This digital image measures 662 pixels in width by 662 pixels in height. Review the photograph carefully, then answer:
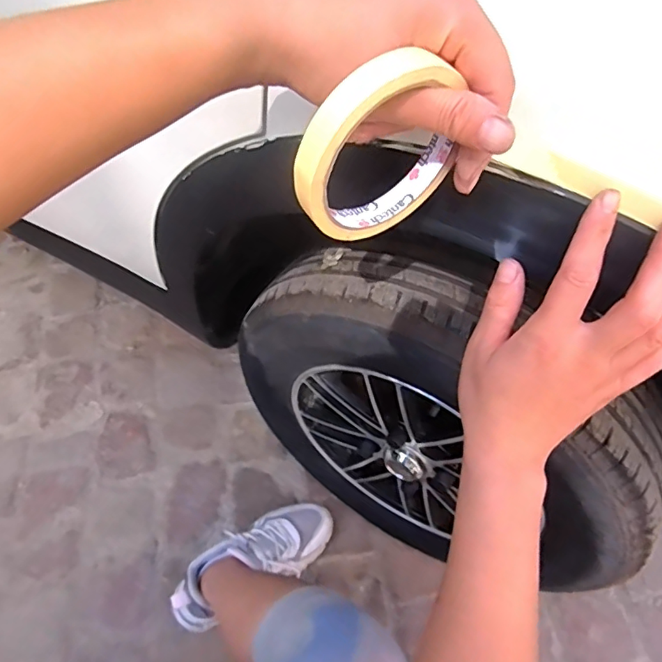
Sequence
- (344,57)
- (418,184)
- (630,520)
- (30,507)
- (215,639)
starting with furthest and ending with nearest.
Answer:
(30,507) > (215,639) > (630,520) > (418,184) > (344,57)

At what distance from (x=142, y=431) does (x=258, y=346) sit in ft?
1.662

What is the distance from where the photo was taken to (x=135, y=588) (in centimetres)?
84.3

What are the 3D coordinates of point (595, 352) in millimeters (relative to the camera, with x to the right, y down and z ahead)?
(151, 12, 290)

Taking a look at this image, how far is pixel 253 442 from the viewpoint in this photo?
1.021 m

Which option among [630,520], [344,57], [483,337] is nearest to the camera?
[344,57]

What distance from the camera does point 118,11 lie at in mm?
209

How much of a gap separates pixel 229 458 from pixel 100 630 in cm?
33.9

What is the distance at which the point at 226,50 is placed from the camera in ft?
0.705

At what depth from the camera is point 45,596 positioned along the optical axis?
84.8 centimetres

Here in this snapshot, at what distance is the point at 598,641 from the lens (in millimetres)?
815

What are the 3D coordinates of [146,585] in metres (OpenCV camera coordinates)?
(-0.308, 0.424, 0.849)

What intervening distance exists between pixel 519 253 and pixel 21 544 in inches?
38.51

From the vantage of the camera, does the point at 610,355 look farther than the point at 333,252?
No

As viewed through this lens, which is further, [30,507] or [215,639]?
[30,507]

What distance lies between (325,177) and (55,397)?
1056 mm

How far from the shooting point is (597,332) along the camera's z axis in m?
0.289

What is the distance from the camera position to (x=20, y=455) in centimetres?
100.0

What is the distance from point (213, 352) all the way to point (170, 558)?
1.397ft

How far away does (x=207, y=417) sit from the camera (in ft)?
3.451

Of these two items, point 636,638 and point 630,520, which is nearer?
point 630,520

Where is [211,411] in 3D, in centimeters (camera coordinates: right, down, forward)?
(-25.0, 16.8, 106.9)
